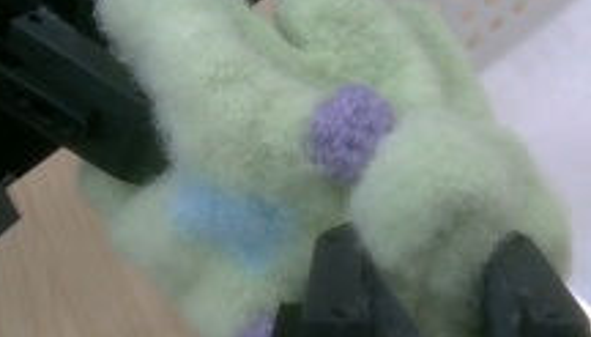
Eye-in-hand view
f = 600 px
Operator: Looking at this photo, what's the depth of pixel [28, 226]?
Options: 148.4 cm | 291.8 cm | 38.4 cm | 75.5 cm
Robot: 38.4 cm
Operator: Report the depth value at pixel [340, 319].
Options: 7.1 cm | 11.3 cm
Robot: 7.1 cm
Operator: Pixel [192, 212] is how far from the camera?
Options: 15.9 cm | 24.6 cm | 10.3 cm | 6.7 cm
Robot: 10.3 cm
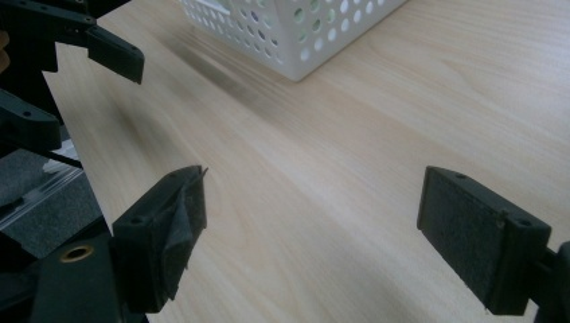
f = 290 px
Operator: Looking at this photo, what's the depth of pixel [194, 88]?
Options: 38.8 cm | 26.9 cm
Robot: 26.9 cm
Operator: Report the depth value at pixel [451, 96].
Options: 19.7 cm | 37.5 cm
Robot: 19.7 cm
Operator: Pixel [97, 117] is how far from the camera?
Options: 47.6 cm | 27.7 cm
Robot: 27.7 cm
